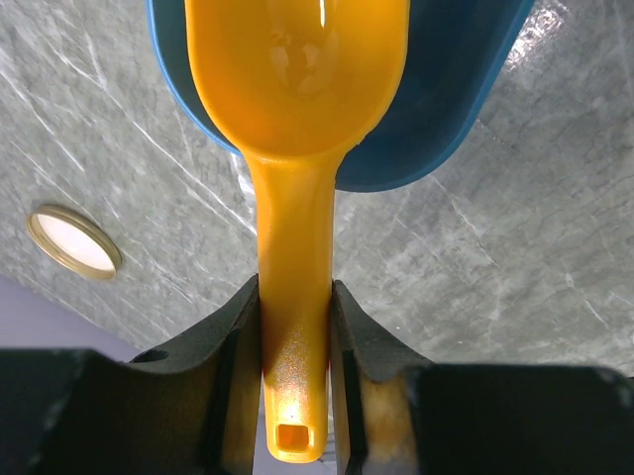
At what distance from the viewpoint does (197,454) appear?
63 millimetres

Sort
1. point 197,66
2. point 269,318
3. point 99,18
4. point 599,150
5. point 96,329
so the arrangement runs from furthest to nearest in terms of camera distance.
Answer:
point 96,329 > point 99,18 > point 599,150 > point 269,318 > point 197,66

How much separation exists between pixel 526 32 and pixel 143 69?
171mm

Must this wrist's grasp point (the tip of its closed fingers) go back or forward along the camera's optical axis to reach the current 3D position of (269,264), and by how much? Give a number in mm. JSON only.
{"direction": "back", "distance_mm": 33}

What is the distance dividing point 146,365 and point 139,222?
10.10 inches

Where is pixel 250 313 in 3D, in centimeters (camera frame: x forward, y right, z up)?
(10.6, -1.8, -2.0)

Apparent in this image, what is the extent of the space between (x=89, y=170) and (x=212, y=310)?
0.524ft

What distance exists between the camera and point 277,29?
0.104 meters

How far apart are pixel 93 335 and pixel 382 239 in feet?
1.602

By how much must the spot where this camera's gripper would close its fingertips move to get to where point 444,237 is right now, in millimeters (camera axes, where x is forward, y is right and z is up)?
(59, 75, 19)

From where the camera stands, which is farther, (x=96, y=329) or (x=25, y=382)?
(x=96, y=329)

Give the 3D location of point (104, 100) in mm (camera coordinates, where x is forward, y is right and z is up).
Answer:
(216, -119, 79)

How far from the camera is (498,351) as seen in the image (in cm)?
26.8

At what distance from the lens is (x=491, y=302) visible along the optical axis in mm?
233

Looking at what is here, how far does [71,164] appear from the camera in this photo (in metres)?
0.269

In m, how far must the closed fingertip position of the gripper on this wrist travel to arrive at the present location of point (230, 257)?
0.151

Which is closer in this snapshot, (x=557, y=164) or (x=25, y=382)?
(x=25, y=382)

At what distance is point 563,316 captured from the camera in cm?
22.2

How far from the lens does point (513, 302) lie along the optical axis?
8.96 inches

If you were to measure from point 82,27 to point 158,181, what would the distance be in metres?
0.093

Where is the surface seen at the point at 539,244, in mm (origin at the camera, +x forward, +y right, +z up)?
(193, 112, -2)

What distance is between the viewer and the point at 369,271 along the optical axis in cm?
24.9

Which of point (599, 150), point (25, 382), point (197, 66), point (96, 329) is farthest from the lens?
point (96, 329)

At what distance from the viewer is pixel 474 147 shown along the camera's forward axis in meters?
0.167

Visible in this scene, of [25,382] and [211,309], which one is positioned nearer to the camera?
[25,382]

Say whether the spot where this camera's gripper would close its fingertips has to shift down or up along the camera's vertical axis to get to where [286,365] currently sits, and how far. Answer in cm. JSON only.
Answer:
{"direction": "down", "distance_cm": 2.3}

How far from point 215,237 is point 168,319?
0.181 metres
